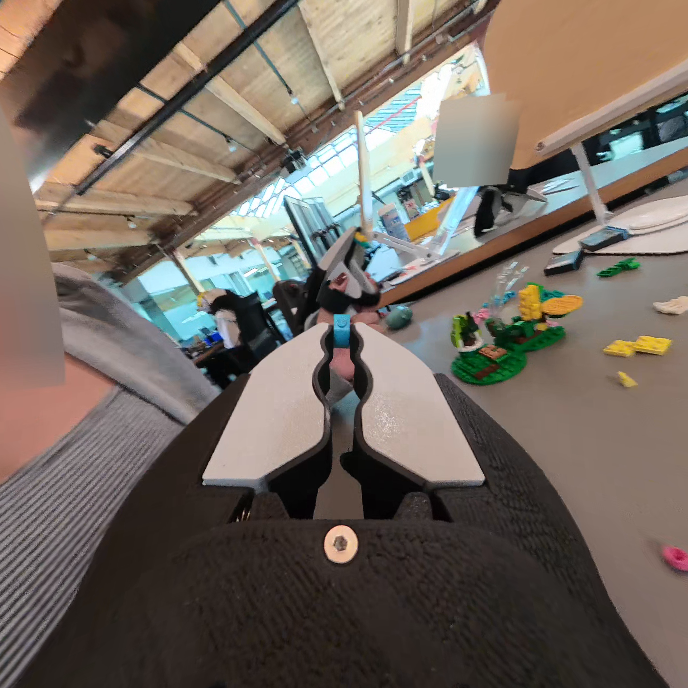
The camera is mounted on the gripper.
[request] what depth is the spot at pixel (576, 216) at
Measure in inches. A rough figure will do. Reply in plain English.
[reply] In this image, the depth of the spot at pixel (576, 216) is roughly 22 inches.
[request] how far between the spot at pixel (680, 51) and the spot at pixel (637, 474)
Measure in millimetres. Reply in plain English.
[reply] Straight-line distance, the spot at pixel (680, 51) to the spot at pixel (637, 474): 448 millimetres.
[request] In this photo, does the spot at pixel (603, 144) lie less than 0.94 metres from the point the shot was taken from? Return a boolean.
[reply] False
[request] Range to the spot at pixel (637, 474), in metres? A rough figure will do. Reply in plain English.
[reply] The spot at pixel (637, 474) lies at roughly 0.15 metres from the camera.
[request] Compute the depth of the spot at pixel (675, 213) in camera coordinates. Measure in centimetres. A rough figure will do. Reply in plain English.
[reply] From where the picture was taken, the spot at pixel (675, 213) is about 37 centimetres away.
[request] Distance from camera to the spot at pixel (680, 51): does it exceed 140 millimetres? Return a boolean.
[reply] True
